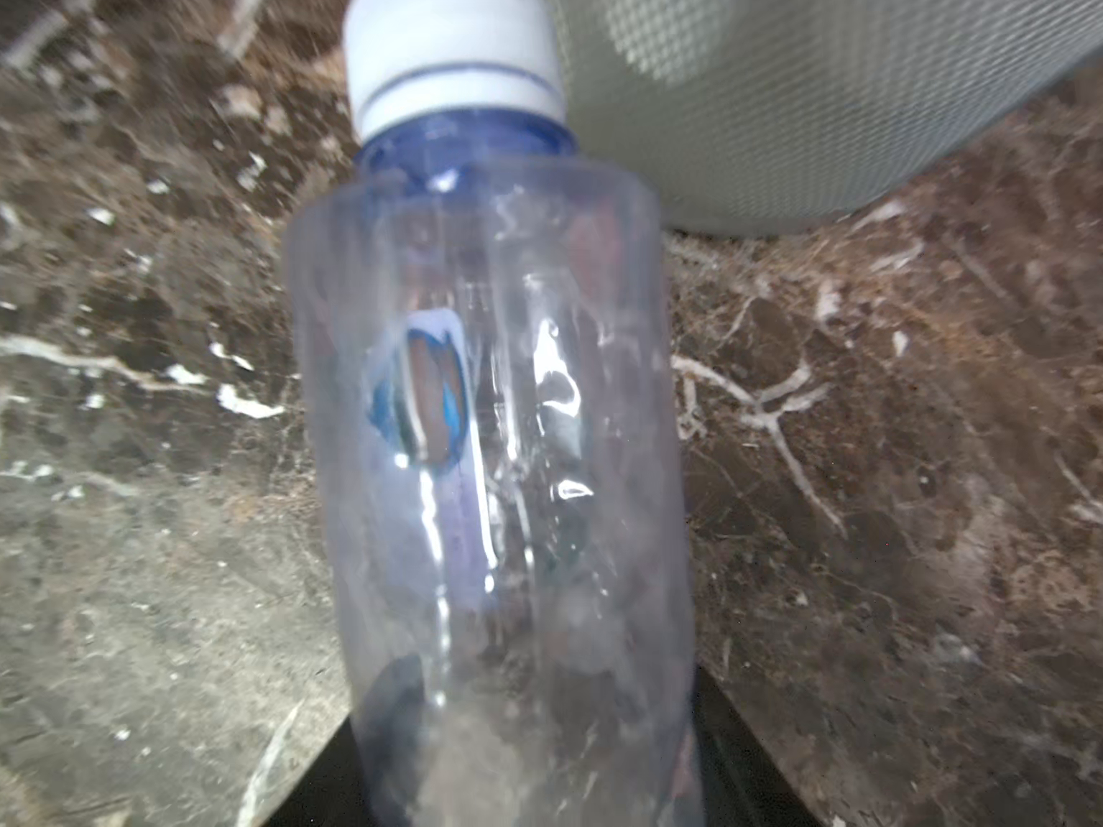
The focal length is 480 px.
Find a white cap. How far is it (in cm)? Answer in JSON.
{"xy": [447, 29], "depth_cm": 6.2}
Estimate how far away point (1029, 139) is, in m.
0.196
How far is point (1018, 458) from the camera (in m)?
0.178
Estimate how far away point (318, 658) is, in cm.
15.2
